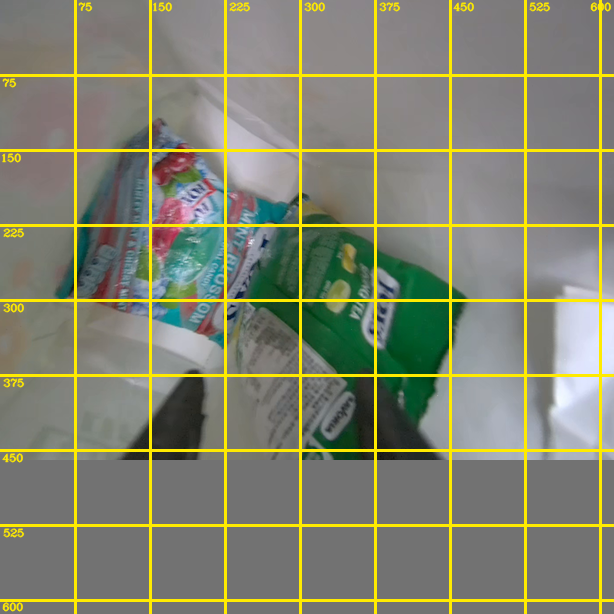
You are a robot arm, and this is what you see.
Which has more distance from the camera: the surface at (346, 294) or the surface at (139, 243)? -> surface at (139, 243)
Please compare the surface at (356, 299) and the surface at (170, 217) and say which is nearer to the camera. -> surface at (356, 299)
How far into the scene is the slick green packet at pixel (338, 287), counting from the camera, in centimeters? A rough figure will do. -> 14
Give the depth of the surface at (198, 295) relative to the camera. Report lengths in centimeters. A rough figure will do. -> 19
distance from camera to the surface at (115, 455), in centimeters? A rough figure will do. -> 15
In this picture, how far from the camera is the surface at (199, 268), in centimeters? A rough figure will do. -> 19
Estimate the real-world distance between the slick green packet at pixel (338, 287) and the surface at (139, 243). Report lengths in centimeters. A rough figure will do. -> 13
